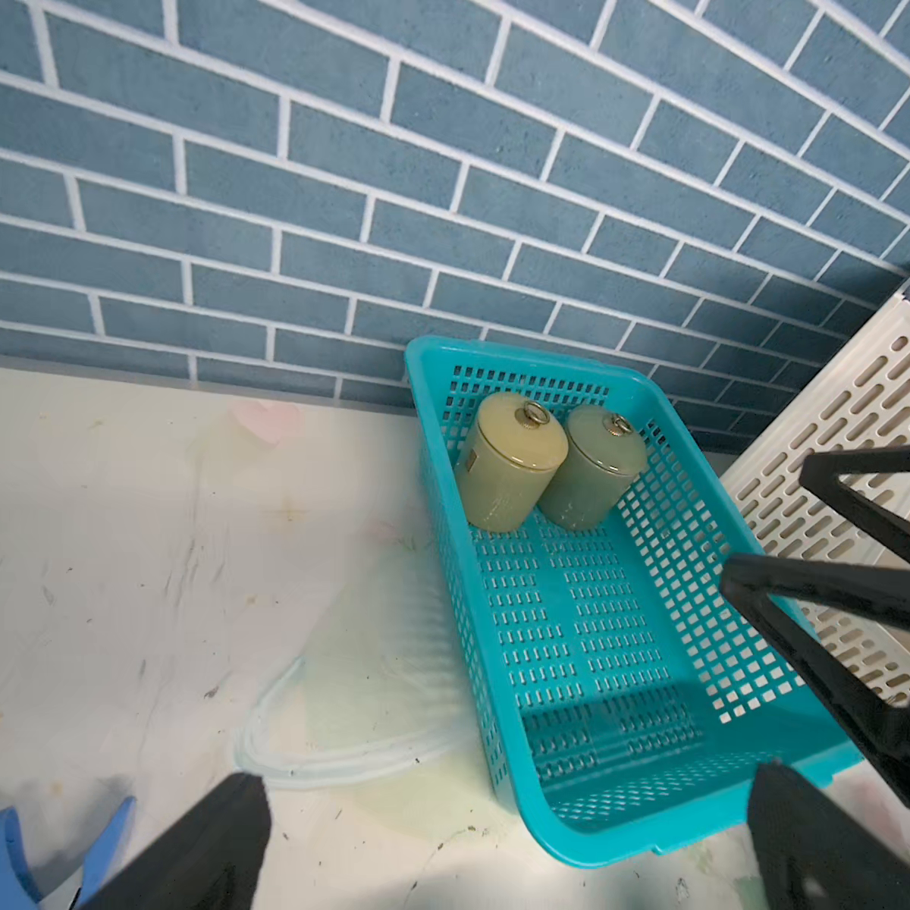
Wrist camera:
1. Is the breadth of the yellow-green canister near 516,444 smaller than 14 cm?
yes
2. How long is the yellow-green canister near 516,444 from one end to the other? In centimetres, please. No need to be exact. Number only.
11
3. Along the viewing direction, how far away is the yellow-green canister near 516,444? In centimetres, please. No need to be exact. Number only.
39
